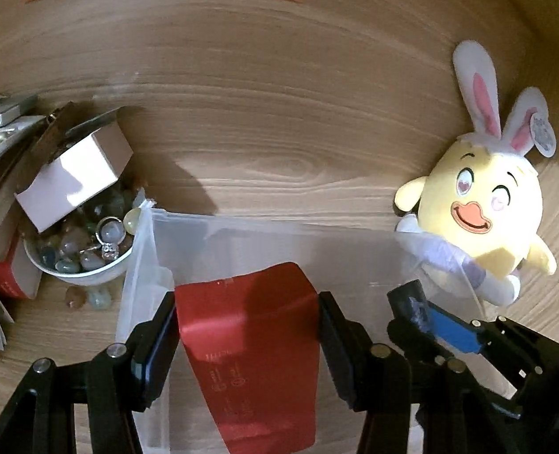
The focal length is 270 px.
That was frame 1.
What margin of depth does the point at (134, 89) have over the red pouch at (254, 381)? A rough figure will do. About 6 cm.
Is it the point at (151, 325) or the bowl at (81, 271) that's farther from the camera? The bowl at (81, 271).
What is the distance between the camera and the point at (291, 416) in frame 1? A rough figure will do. About 12 cm.
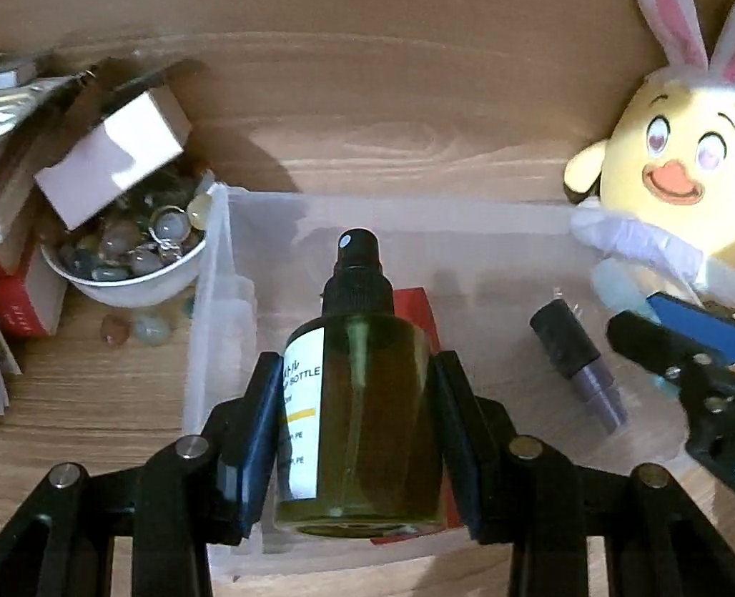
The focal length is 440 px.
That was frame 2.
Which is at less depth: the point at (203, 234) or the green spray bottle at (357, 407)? The green spray bottle at (357, 407).
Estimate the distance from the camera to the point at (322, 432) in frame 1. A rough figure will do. About 15 cm.
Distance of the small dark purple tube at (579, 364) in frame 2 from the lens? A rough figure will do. About 23 cm.
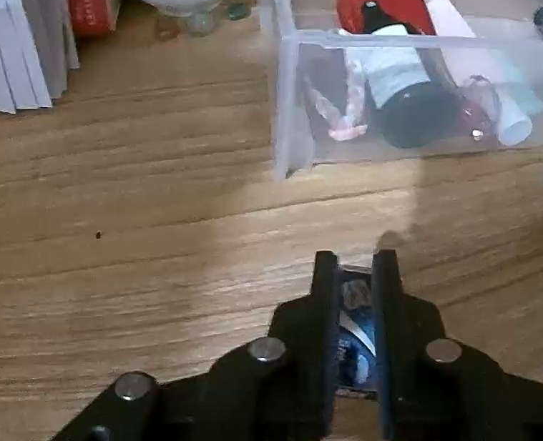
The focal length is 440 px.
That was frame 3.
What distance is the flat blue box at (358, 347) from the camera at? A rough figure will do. About 12 cm.
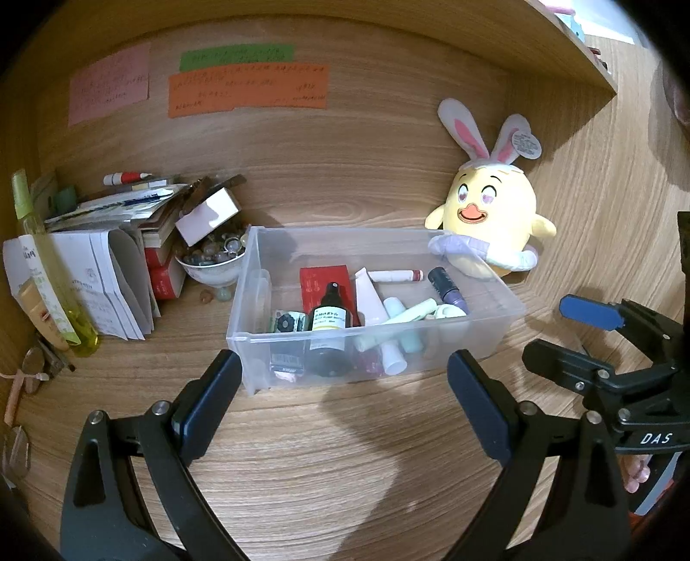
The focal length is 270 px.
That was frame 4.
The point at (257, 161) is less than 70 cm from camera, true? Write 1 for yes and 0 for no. 1
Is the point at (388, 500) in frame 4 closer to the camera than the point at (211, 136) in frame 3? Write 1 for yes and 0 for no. 1
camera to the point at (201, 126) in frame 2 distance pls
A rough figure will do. About 24 cm.
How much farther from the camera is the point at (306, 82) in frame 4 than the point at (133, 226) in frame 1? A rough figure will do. 10 cm.
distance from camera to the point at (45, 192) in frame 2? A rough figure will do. About 16 cm.
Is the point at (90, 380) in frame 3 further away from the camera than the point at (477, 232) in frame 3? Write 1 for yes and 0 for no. 0
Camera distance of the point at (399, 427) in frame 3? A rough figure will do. About 7 cm.
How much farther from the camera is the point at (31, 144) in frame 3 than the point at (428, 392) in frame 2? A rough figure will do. 12 cm.
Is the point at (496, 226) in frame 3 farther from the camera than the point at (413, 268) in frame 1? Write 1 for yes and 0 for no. 0
